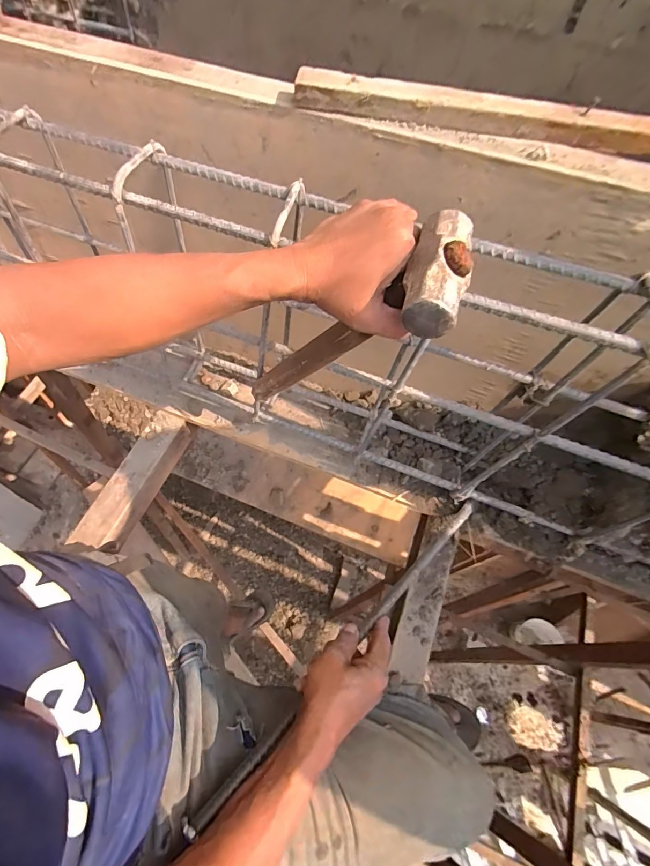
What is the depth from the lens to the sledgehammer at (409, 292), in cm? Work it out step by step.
Opposite edges: (263, 403), (464, 212)
True size across the line of sight ≈ 28.1 cm
Apparent size = √((464 − 263)² + (403 − 212)²) = 277 px
Focal length ≈ 420 px
Depth = focal length × true size ÷ apparent size = 420 × 28.1 ÷ 277 = 42.6 cm
